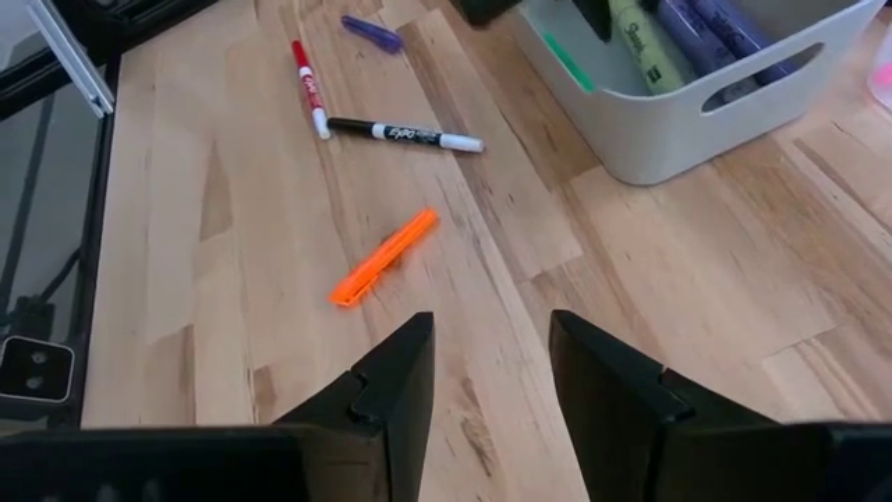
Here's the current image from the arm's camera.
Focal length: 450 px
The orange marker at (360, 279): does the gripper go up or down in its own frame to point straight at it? down
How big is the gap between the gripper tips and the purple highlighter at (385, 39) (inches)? 14.3 in
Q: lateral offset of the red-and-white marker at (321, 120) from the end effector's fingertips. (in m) left 0.120 m
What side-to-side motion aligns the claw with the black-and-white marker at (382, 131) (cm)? left 6.4 cm
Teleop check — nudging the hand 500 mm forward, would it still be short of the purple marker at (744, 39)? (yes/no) no
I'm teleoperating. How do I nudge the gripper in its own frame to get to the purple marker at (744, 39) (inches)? right 6.5 in / up 3.2 in / forward 7.9 in
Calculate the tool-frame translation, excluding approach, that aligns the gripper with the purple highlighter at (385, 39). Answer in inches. left 2.8 in / up 3.6 in
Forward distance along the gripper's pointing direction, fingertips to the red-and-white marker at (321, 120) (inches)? 11.3 in
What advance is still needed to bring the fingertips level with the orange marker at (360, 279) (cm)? 16.7 cm
